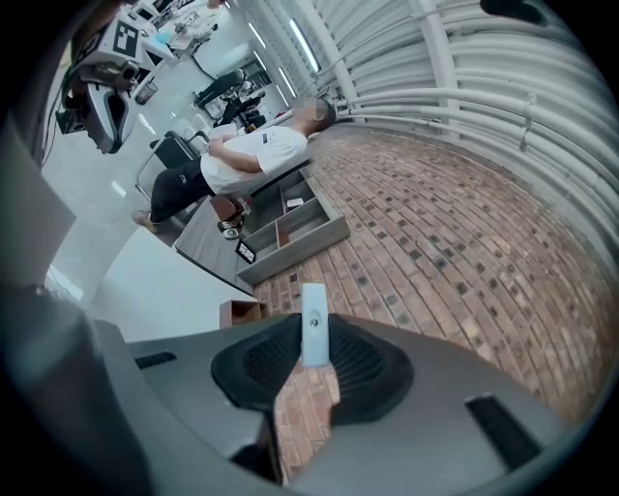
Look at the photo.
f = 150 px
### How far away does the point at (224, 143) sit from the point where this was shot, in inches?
27 in

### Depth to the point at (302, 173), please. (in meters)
1.16 m

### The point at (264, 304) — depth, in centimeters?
59 cm

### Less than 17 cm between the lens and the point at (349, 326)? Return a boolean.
true

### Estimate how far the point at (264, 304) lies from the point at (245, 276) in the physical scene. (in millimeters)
221 mm

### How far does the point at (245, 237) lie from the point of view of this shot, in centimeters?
88 cm

